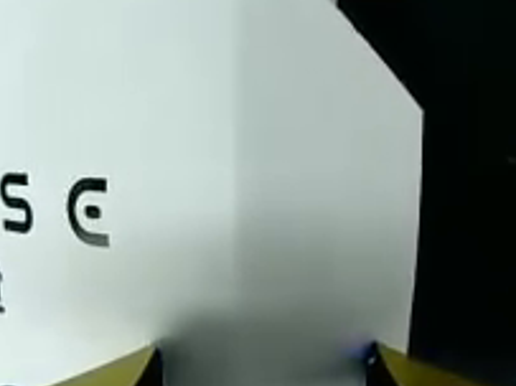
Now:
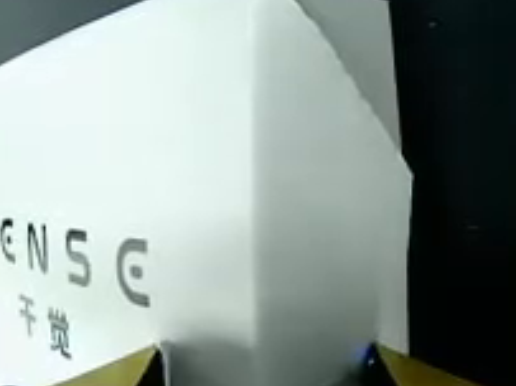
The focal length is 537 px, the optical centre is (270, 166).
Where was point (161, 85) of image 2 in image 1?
[122, 5]
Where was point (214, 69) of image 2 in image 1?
out of view
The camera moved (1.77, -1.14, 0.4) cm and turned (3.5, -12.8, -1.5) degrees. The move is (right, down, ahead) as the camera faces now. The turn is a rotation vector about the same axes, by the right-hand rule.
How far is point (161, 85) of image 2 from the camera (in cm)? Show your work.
Match in image 1: (122, 5)
Lens distortion: too large to triangulate
Depth ≈ 11.4 cm
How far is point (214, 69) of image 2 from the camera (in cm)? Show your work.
Match in image 1: out of view, so can't triangulate
Depth ≈ 10.4 cm
